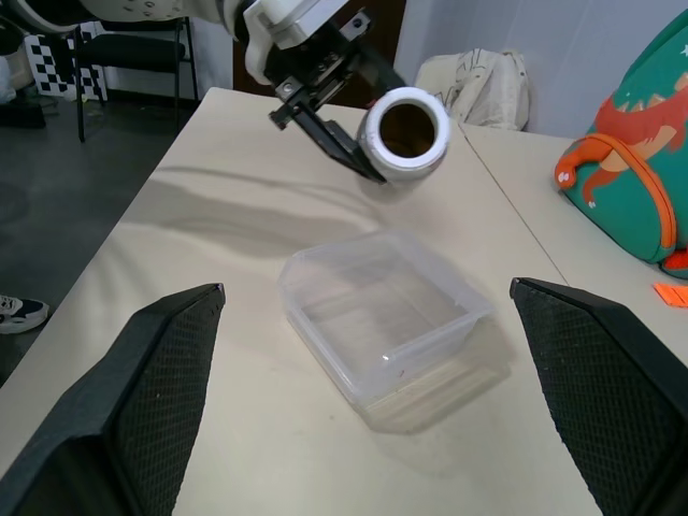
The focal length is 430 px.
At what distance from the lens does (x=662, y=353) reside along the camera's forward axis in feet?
0.212

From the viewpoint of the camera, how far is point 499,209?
47.9 cm

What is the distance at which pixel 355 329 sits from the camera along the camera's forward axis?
30.1 centimetres

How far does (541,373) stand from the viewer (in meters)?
0.090

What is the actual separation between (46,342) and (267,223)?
194mm

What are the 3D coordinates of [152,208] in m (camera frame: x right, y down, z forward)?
(-0.172, -0.046, 0.385)

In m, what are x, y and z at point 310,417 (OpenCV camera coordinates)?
(-0.018, 0.093, 0.247)

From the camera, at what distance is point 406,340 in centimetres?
30.1

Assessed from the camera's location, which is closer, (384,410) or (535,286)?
(535,286)

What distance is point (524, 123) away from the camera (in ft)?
3.841

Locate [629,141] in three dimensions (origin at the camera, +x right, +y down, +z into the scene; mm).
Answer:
(316, -128, 458)

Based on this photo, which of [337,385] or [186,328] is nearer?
[186,328]

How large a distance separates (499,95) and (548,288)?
4.056 feet

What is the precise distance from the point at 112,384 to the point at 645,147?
53.4 centimetres

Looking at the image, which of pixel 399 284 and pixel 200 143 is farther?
pixel 200 143

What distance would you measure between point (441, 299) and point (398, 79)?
0.171 metres

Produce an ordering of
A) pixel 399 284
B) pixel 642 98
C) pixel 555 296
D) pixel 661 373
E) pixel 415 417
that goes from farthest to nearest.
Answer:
pixel 642 98
pixel 399 284
pixel 415 417
pixel 555 296
pixel 661 373

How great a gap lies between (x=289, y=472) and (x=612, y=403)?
0.623 feet

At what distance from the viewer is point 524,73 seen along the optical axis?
46.43 inches

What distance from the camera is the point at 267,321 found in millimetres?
300

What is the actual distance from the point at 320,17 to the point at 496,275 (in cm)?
26.0

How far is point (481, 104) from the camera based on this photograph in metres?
1.207

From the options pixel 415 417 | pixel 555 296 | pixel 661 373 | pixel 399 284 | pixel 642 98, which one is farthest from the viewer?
pixel 642 98
